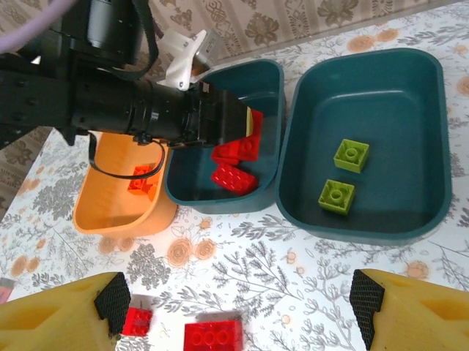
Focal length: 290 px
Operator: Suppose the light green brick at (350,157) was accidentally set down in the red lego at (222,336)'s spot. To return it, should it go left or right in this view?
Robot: right
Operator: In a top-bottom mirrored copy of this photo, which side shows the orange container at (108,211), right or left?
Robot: left
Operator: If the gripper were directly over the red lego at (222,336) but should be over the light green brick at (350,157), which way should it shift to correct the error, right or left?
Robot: right
